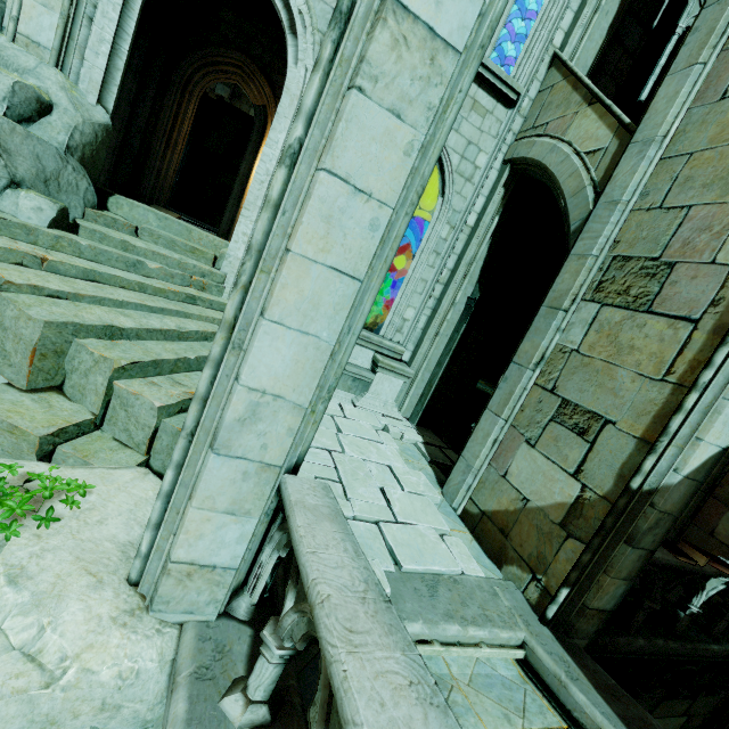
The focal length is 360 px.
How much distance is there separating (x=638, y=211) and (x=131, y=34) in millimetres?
8198

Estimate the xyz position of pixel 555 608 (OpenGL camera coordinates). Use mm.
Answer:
(2131, -2728, -4070)

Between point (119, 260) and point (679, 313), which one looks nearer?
point (679, 313)

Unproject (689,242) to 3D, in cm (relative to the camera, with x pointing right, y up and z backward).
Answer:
(367, 138, -412)

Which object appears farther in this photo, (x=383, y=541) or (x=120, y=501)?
(x=383, y=541)

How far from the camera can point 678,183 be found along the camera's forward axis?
14.6 ft

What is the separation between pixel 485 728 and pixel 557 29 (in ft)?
37.3

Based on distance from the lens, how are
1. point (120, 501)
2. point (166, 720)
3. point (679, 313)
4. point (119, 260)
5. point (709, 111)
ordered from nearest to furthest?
point (166, 720)
point (120, 501)
point (679, 313)
point (709, 111)
point (119, 260)

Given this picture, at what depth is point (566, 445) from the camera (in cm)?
463

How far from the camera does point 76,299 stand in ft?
15.4

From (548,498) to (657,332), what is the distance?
2.34 m

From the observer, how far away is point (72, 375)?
4297mm

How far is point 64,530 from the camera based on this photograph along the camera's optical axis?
2.69 metres

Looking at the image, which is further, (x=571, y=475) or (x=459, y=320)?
(x=459, y=320)

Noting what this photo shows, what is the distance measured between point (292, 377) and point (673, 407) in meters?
3.94

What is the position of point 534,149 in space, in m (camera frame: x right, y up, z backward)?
(3.40, 4.29, -7.28)

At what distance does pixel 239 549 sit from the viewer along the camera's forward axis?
2.49m

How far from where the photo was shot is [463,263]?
8.47 m

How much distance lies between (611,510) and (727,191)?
366 centimetres

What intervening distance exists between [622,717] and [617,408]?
2861 millimetres

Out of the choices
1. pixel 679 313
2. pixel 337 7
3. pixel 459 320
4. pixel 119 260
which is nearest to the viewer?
pixel 337 7

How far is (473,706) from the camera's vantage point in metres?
3.13

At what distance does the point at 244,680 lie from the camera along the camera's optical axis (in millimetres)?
2201
